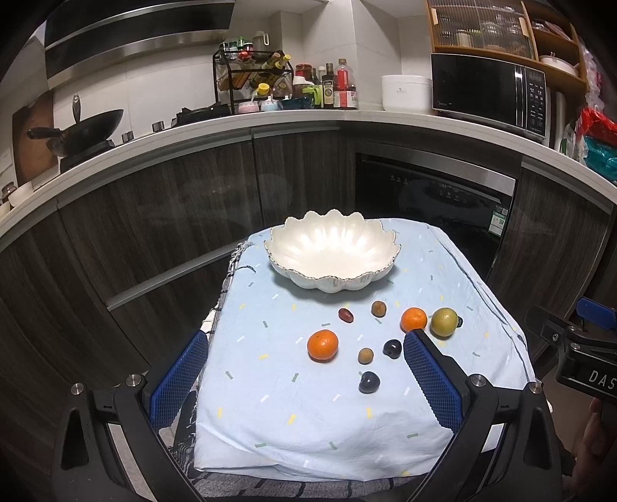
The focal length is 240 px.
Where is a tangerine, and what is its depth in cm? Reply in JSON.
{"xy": [322, 346], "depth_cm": 31.4}
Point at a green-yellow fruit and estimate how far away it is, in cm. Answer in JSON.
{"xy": [444, 321], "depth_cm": 31.8}
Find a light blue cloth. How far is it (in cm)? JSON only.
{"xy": [277, 414], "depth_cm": 26.0}
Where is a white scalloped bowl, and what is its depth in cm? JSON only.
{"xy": [332, 251], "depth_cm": 56.3}
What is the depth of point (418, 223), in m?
0.648
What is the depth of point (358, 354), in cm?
31.9
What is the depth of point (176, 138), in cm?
46.4
